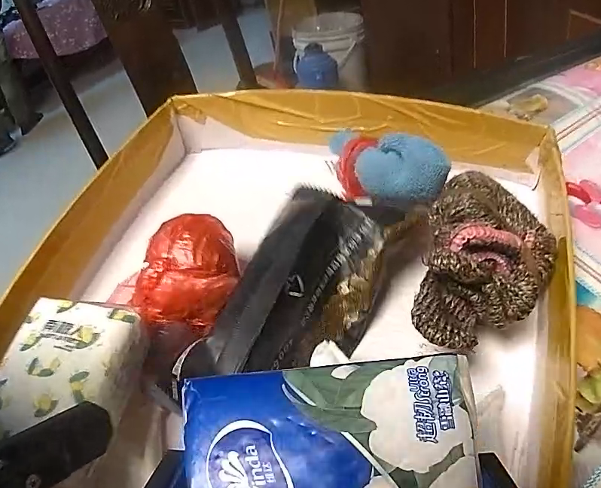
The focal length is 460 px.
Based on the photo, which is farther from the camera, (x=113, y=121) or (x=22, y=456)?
(x=113, y=121)

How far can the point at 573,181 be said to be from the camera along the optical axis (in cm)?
24.7

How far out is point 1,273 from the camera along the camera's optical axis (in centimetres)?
166.0

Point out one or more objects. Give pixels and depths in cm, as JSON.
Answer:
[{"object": "lemon pack", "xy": [65, 365], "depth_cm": 14.9}, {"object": "blue Vinda tissue pack", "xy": [329, 471], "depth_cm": 9.3}]

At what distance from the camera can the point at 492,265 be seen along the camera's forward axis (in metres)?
0.160

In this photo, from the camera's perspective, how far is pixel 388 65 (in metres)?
1.650

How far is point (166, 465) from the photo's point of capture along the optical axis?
0.323 ft

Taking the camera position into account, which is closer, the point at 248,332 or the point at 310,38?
the point at 248,332

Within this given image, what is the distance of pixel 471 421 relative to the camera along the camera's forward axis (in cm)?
9.7

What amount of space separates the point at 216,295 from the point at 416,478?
11.3cm

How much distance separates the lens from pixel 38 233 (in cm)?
179.7

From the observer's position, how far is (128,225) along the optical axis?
0.263 m

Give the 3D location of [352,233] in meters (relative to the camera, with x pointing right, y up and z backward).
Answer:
(0.021, 0.005, -0.193)

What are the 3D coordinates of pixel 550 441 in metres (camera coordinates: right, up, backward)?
(0.080, -0.060, -0.122)

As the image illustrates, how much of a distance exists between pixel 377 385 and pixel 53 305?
5.68 inches

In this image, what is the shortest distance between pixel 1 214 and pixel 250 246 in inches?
93.10

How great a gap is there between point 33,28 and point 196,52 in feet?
8.232

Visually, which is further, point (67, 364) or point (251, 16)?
point (251, 16)
